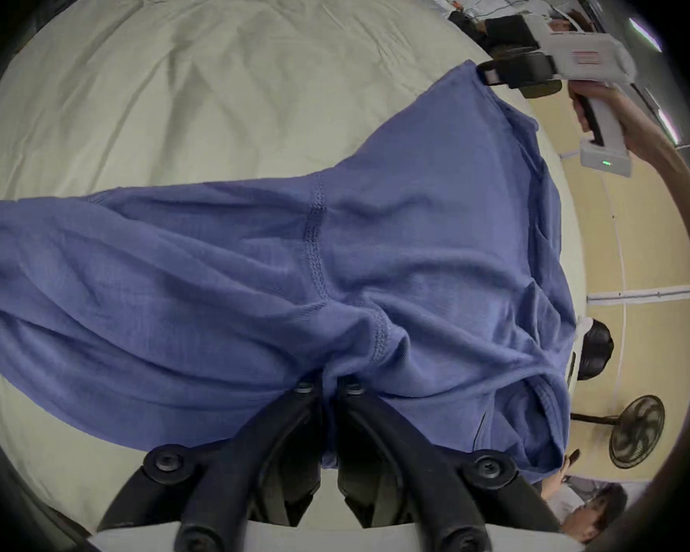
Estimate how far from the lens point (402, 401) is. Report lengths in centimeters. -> 10.1 centimeters
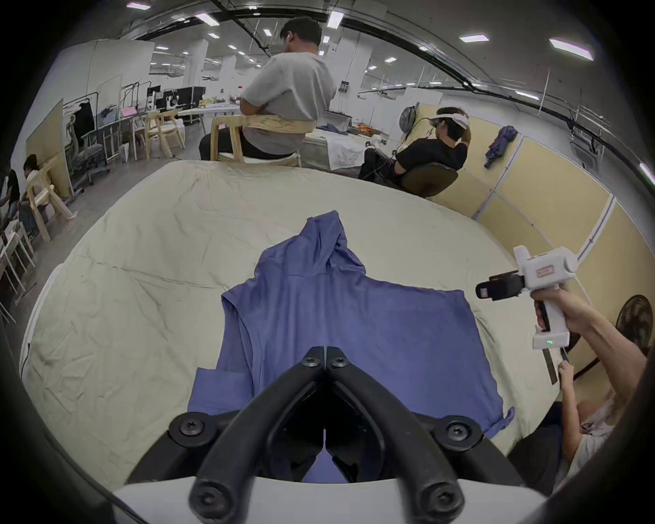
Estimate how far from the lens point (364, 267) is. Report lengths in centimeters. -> 43.8 centimeters
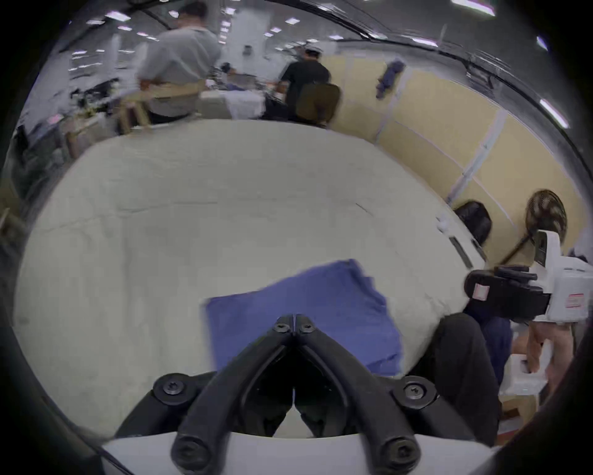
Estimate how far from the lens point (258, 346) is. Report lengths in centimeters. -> 7.3 centimeters
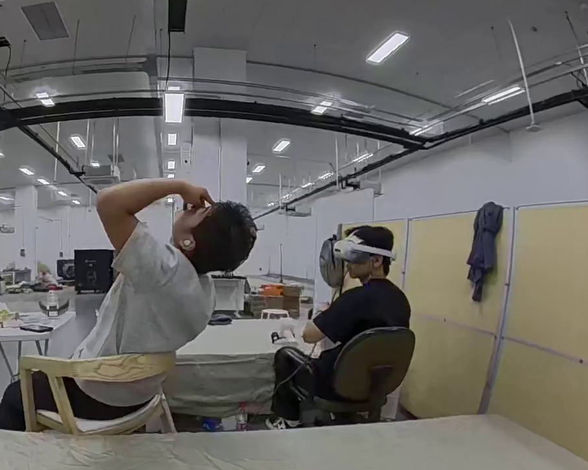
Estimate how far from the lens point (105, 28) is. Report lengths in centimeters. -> 550.0 centimeters
